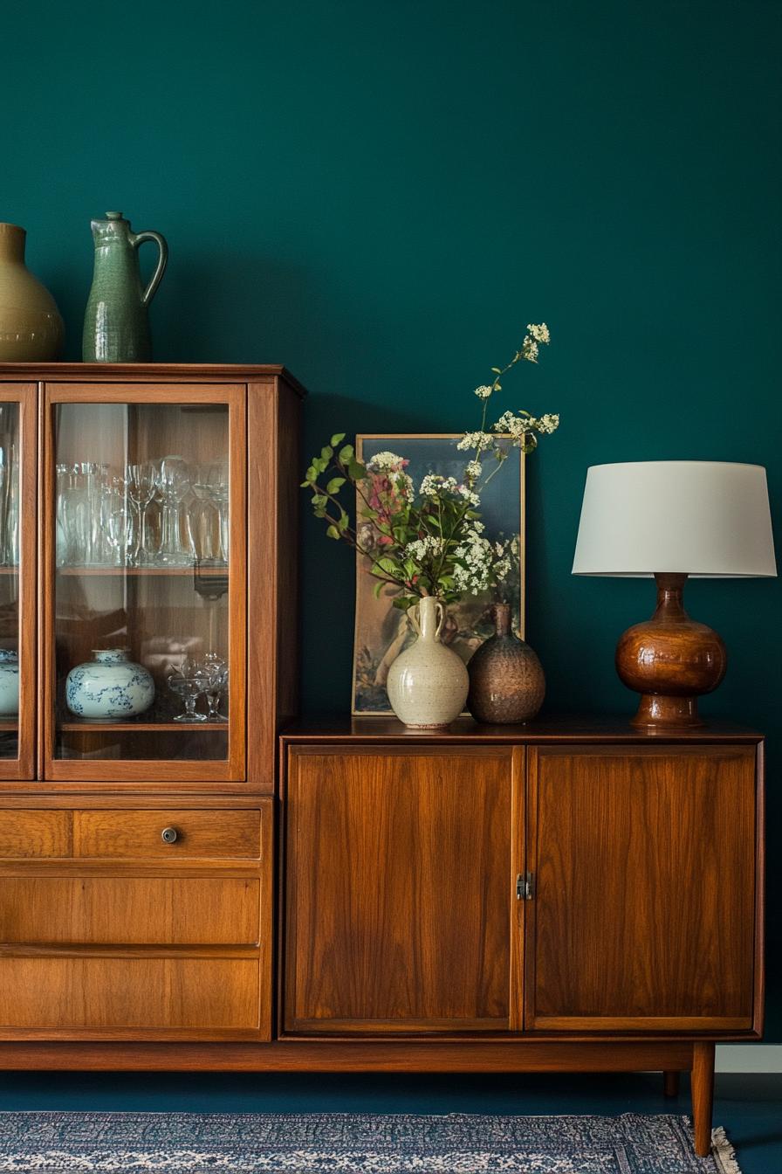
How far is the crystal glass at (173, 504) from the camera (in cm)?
243.4
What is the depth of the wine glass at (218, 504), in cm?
239.5
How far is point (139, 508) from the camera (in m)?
2.447
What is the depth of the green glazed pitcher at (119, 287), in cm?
256.6
